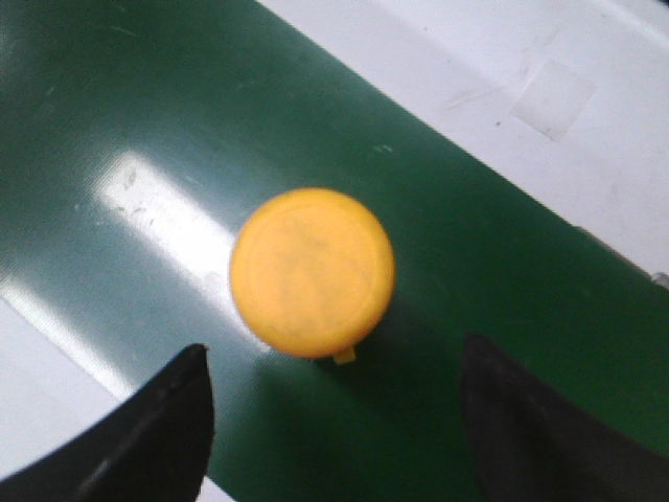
Fingertips to the yellow button near (312, 266), what's the distance in centimetres? Number only.
=> 2.7
